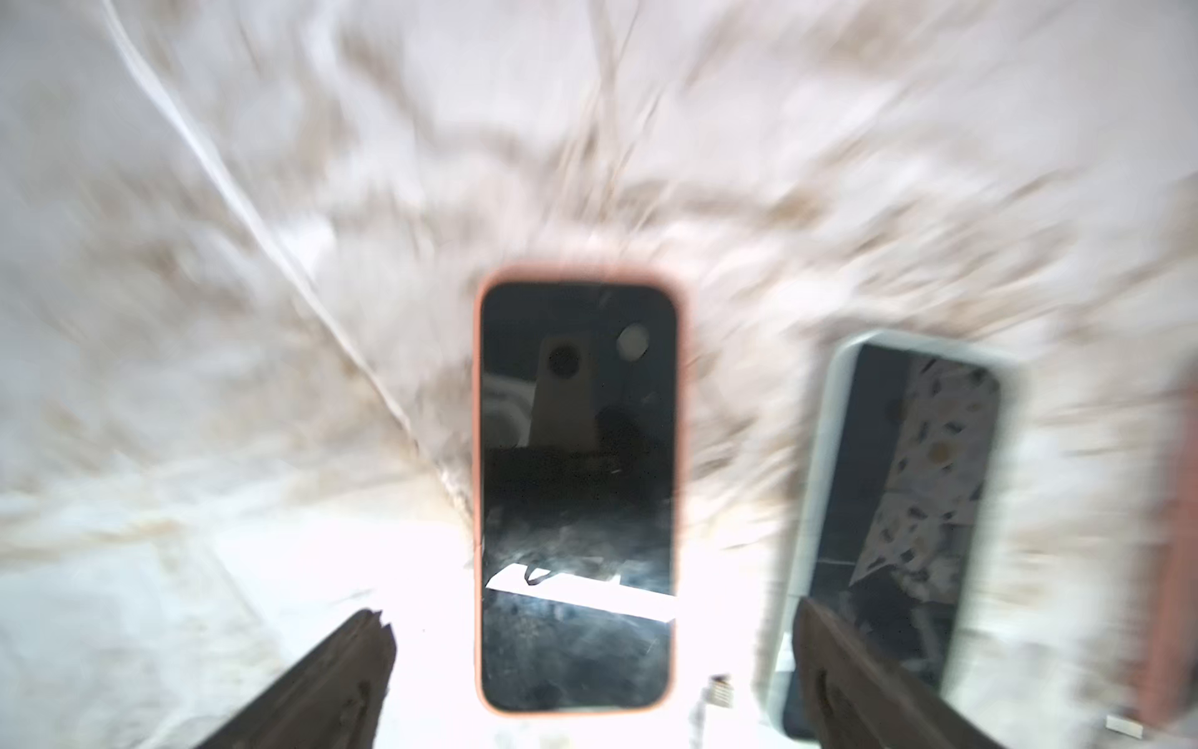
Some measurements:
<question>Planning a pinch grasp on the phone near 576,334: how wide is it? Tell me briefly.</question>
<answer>Edge to edge, the phone near 576,334 spans 7.0 cm.</answer>
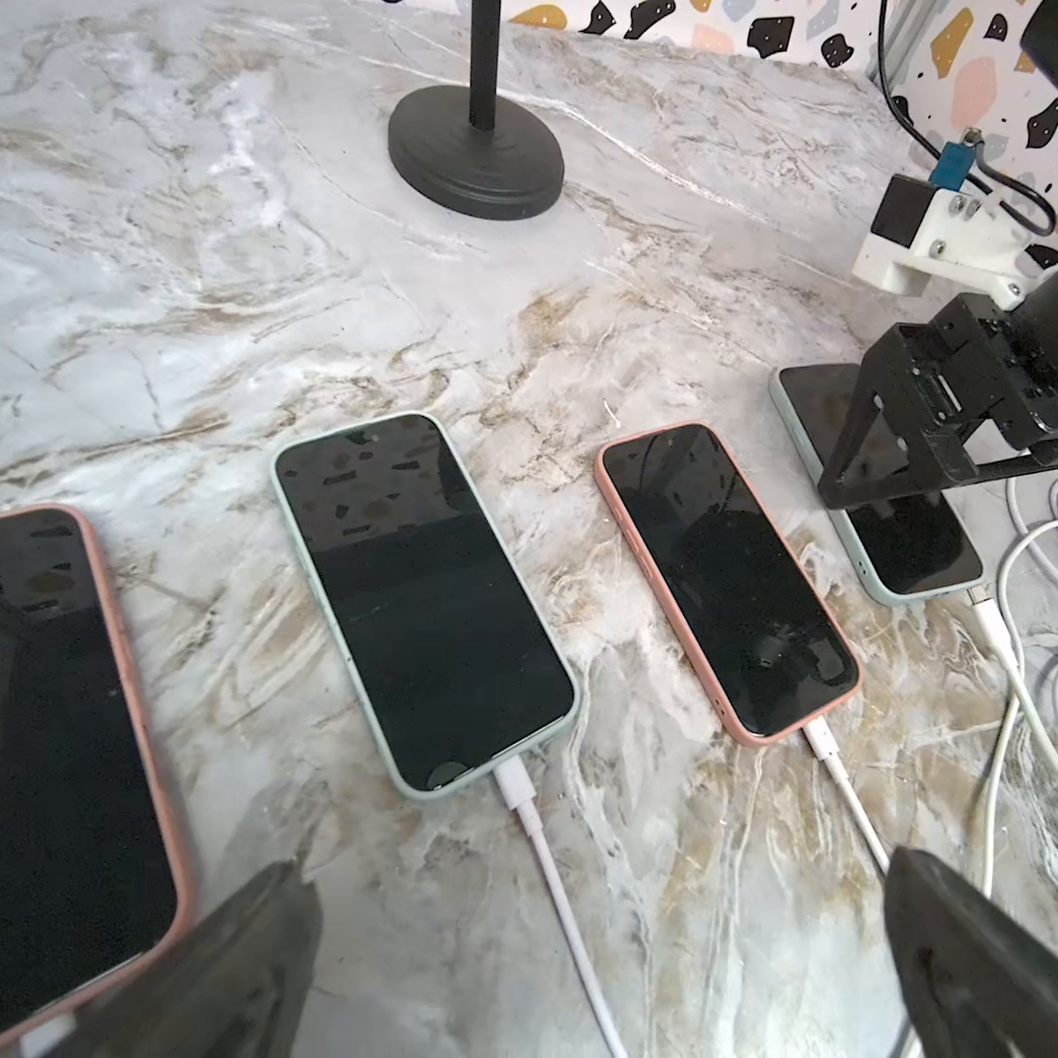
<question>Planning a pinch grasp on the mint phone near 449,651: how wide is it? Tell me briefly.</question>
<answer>Edge to edge, the mint phone near 449,651 spans 7.1 cm.</answer>
